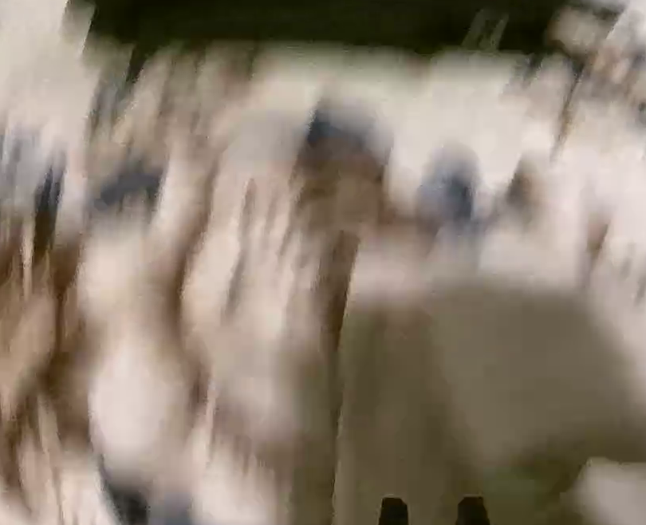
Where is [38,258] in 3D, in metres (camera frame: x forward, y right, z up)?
(0.228, -0.150, 0.012)

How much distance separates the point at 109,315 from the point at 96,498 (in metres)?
0.081

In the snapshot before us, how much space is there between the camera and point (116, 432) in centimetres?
18.7

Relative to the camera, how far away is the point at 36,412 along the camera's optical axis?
19.2 cm

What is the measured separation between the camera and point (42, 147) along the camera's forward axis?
0.260m

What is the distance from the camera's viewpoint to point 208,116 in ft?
0.891

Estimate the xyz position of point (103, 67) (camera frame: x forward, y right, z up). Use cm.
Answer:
(28.3, -14.7, 13.5)

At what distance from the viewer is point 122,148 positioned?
0.257 metres

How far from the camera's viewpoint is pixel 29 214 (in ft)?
0.786

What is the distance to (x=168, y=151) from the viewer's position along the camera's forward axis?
0.259 metres

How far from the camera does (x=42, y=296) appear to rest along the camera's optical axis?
0.717 feet

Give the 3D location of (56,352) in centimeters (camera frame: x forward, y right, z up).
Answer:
(20.5, -12.8, -3.3)

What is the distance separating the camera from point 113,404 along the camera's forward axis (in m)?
0.193

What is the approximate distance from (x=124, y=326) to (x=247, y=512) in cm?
9.9
